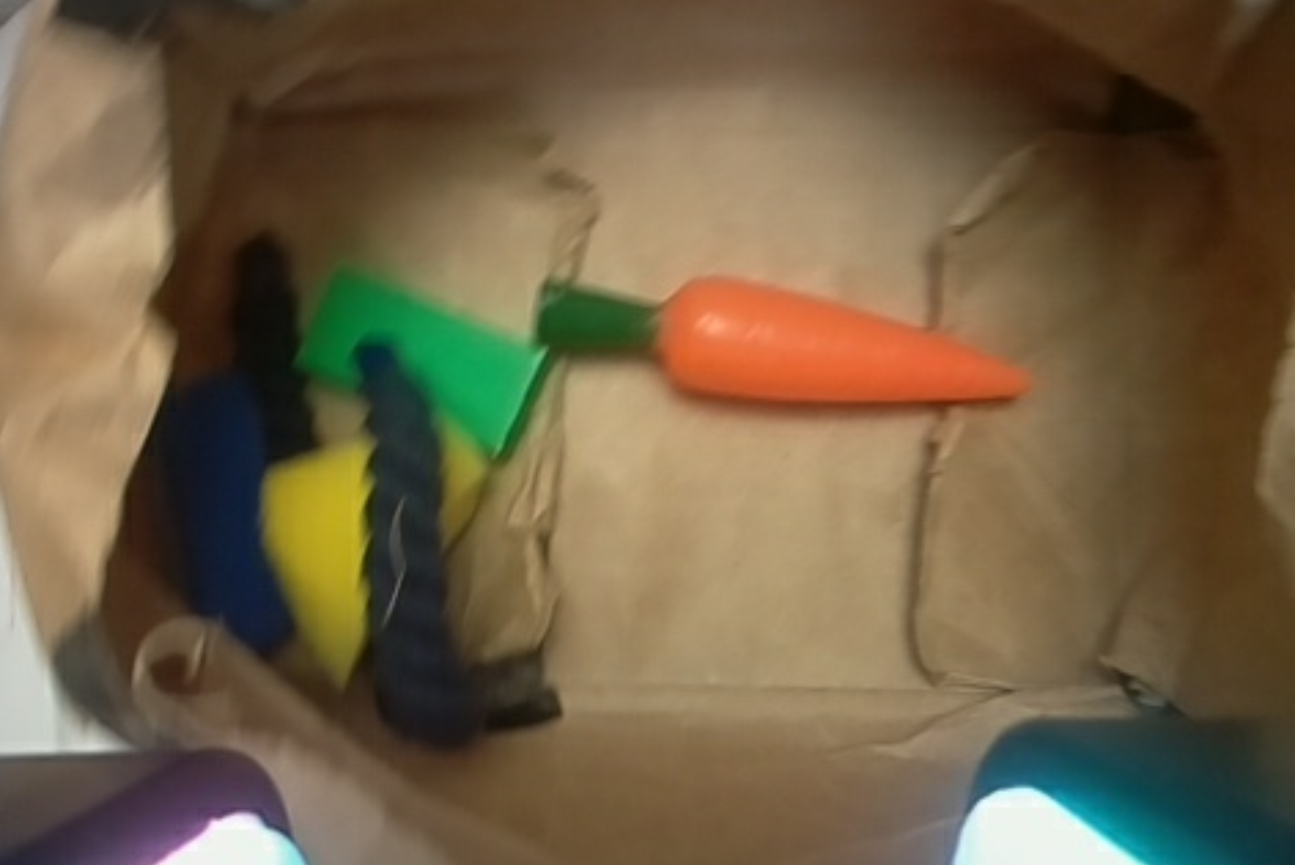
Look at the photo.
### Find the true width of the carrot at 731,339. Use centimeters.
Looks like 2.7 centimeters.

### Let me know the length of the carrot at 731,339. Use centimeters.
I'd put the carrot at 731,339 at 12.7 centimeters.

